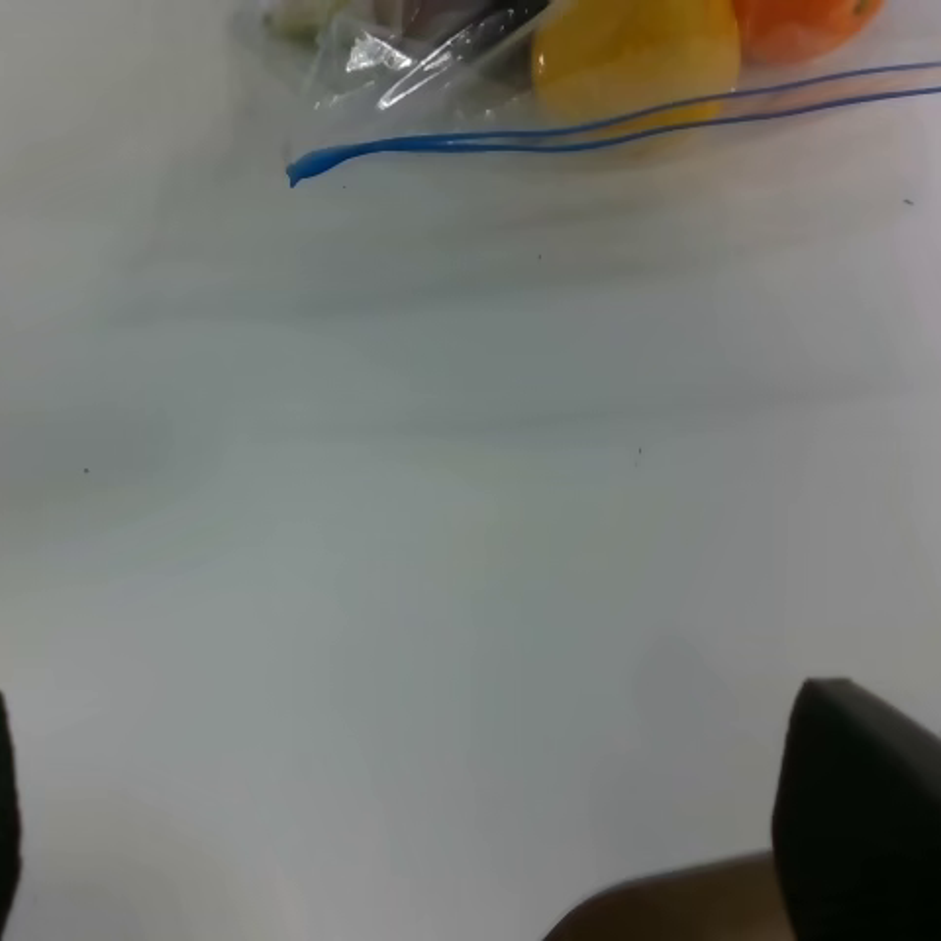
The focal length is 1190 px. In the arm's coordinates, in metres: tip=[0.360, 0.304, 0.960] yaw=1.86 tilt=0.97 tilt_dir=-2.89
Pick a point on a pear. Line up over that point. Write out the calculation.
Pear: pixel (634, 49)
Where the gripper would land: below the image
Offset right in the image ≈ 0.111 m
Offset up in the image ≈ 0.342 m
Image right, in the arm's axes = (cos(yaw), sin(yaw)) = (cos(1.86), sin(1.86)) = (-0.285, 0.958)
Image up, in the arm's axes = (-sin(yaw), cos(yaw)) = (-0.958, -0.285)
Move = offset right × image right + offset up × image up = 0.111 × (-0.285, 0.958) + 0.342 × (-0.958, -0.285) = (-0.359, 0.009) m
New position = tip + move = (0.360, 0.304) + (-0.359, 0.009) = (0.001, 0.313) m
Distance to move = √((-0.359)² + 0.009²) = 0.359 m
Lined up already (within 0.02 m)? 0.359 ≥ 0.02, so no
